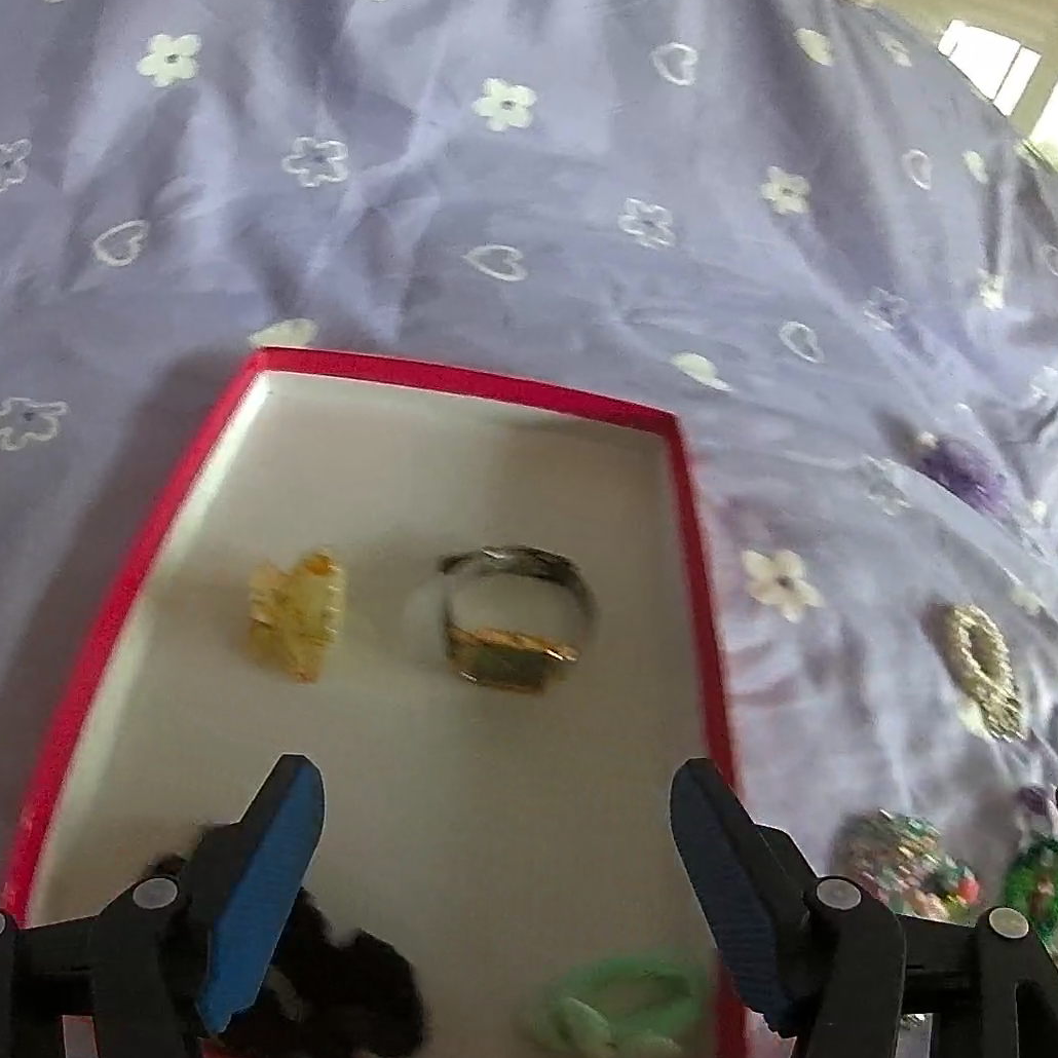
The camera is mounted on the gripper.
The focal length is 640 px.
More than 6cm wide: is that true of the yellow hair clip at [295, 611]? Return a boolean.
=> false
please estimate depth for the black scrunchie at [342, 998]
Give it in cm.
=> about 13.8cm
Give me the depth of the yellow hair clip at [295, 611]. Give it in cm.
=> about 20.4cm
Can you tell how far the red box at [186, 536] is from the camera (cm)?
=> about 23.4cm
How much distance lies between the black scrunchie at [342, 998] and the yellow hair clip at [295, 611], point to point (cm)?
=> about 12.3cm
